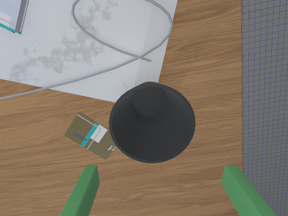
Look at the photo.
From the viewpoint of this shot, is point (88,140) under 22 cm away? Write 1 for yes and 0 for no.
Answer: 0
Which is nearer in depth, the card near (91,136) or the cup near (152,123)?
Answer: cup
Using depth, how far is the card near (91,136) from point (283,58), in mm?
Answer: 1277
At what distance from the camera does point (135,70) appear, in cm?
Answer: 23.9
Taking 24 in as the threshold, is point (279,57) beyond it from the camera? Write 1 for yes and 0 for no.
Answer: 1
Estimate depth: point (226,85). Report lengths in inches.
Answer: 9.6
